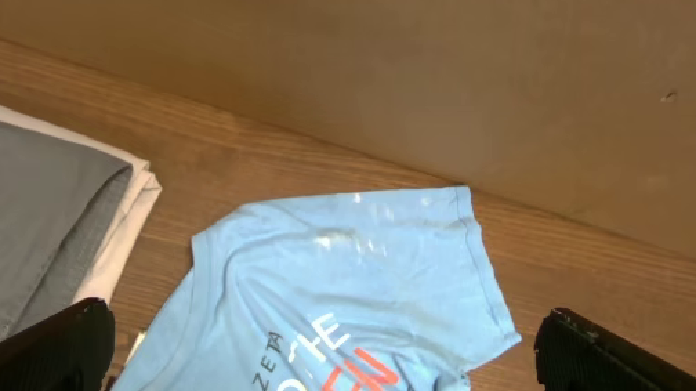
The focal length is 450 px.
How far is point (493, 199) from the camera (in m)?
0.568
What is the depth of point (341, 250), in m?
0.477
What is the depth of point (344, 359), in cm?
43.1
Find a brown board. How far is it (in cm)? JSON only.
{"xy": [522, 53], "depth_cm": 34.9}
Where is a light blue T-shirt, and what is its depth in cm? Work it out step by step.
Position in the image: (334, 314)
Edges: (165, 306), (502, 298)
Size in the image = sqrt((502 - 165)^2 + (306 - 298)^2) = 337 px
Real size ≈ 35.8 cm
Distance = focal length * real size / size in the image = 450 * 35.8 / 337 = 47.8 cm
